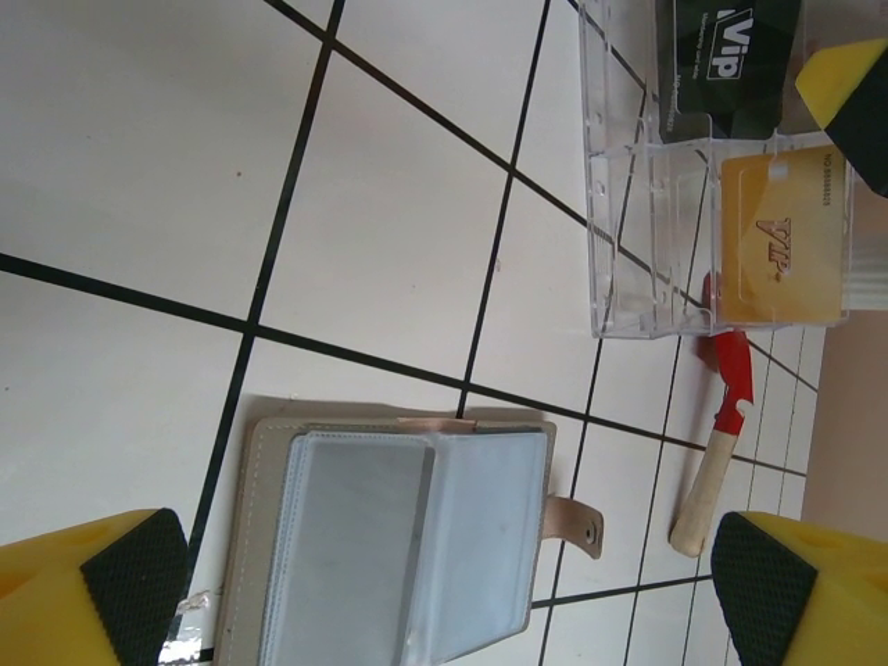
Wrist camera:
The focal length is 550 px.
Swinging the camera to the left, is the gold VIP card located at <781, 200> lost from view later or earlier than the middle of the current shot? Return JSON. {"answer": "earlier"}
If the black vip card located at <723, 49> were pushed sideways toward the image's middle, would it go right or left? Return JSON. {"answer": "left"}
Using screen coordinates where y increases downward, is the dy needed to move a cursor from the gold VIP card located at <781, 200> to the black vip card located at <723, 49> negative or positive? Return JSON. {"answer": "negative"}
